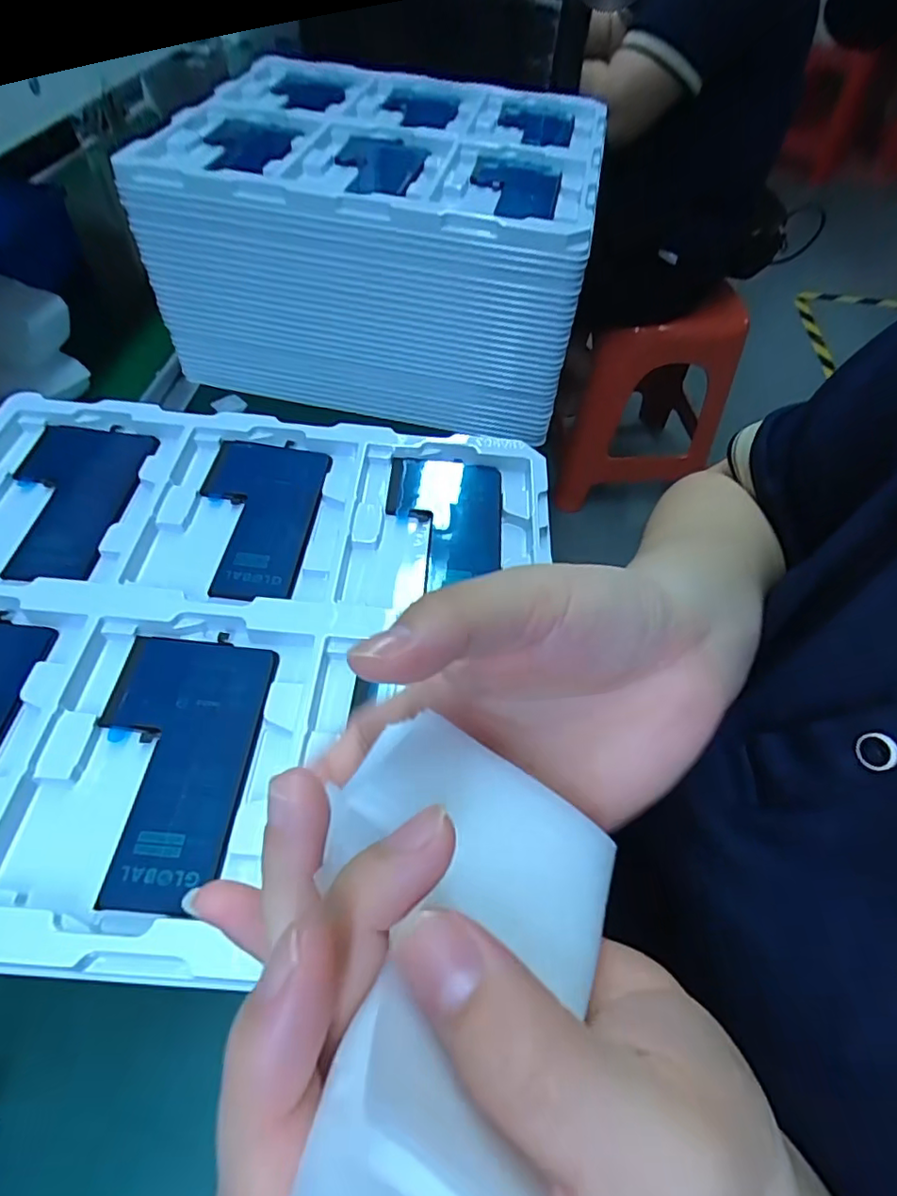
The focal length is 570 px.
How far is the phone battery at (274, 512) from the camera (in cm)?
31.3
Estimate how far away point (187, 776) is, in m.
0.231
